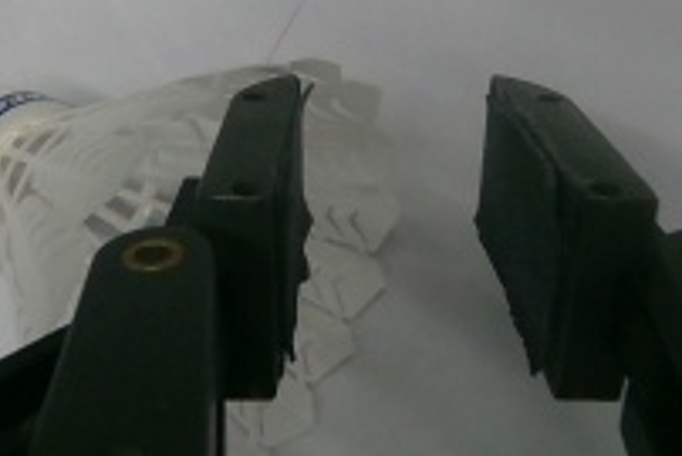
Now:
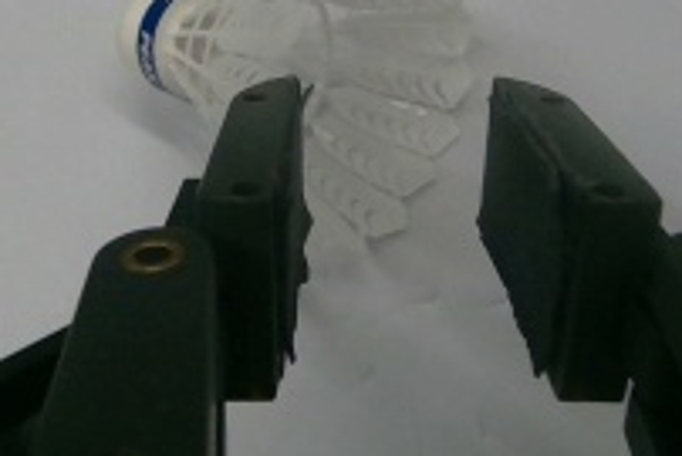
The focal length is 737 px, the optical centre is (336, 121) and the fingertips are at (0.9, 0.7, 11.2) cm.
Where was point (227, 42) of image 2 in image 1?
[43, 180]
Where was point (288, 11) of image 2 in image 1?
[140, 146]
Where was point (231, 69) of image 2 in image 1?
[34, 216]
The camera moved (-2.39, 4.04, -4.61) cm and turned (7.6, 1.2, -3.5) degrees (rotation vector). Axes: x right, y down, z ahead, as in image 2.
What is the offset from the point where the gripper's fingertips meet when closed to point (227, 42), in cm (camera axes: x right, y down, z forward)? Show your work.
Same point in image 1: (43, 180)
Lens distortion: small
Without the rotation = (43, 180) rotated by (-7.6, -1.2, 3.5) degrees = (13, 262)
Shift in y = 262 - 42 = 220 px
Pixels from centre = 262 - 121 = 141 px
Depth = (focal length * move down - pixels from centre * move ahead) / shift = (737 * 4.04 - 141 * (-4.61)) / 220 = (2977.48 - (-650.01)) / 220 = 3627.49 / 220 = 16.5 cm
Right of the camera = (x - centre x) * depth / focal length = (227 - 336) * 16.5 / 737 = -2.4 cm
Down from the camera = (y - centre y) * depth / focal length = (42 - 121) * 16.5 / 737 = -1.8 cm
Offset = (right, down, depth) - fingertips = (-2.4, -1.8, 16.5) - (0.9, 0.7, 11.2) = (-3.3, -2.5, 5.3) cm
Would closing now pinch that exact spot? no
